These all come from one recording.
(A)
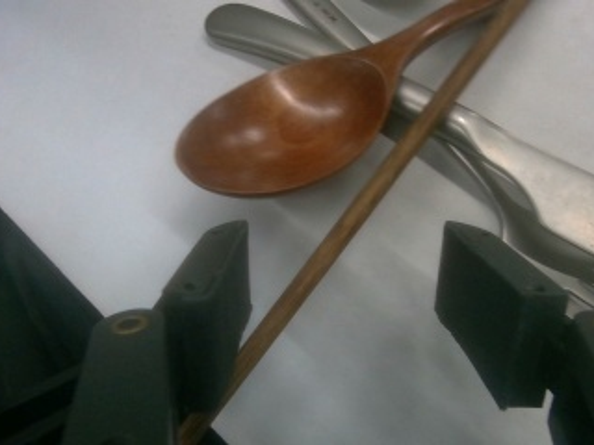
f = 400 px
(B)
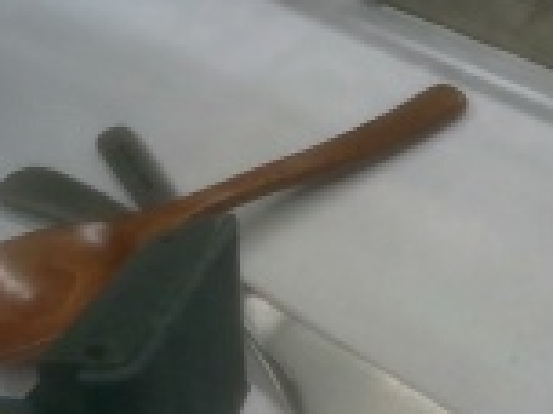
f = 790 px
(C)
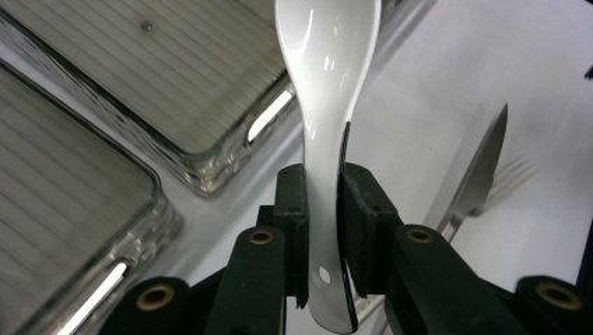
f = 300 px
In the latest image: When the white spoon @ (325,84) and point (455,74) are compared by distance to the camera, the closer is the white spoon @ (325,84).
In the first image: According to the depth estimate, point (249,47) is 151mm from the camera.
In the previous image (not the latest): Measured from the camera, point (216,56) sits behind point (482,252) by 84mm.
